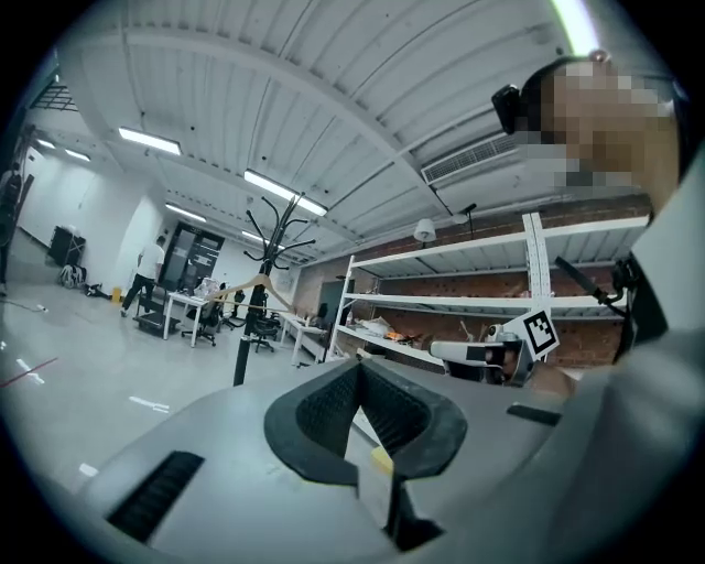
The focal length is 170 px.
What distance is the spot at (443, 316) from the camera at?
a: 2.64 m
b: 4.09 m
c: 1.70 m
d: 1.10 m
c: 1.70 m
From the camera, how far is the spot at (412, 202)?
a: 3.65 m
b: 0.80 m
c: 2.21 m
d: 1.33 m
c: 2.21 m
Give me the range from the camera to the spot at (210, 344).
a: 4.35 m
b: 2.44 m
b: 2.44 m
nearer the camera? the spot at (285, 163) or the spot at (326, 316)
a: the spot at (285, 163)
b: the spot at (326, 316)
a: the spot at (285, 163)
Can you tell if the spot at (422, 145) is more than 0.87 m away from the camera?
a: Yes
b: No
a: Yes
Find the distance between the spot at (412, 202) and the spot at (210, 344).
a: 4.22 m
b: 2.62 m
a: 4.22 m
